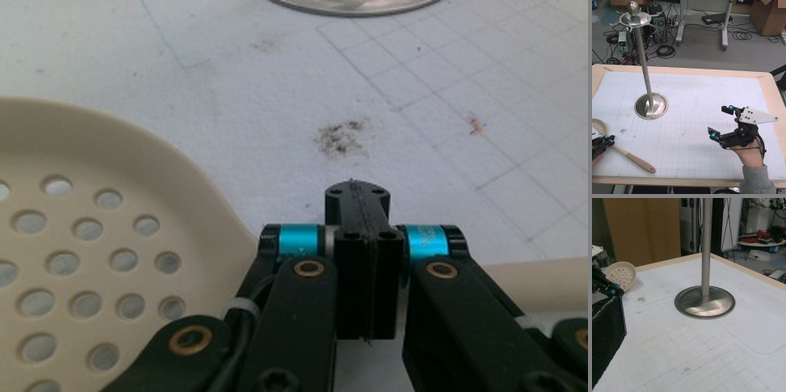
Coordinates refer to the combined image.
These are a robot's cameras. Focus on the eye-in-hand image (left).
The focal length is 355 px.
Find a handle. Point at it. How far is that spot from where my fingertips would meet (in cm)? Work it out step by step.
Where the fingertips would meet: at (353, 216), depth ≈ 11.2 cm
Handle: at (587, 273), depth ≈ 9.5 cm
Ahead = object depth - fingertip depth = 9.5 - 11.2 = -1.7 cm
Right of the fingertips ≈ 6.2 cm
Down from the fingertips ≈ 1.5 cm
Distance = √(ahead² + right² + down²) = √((-1.7)² + 6.2² + 1.5²) = 6.6 cm
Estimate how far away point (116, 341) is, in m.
0.088
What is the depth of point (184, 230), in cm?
9.9
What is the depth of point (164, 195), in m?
0.100
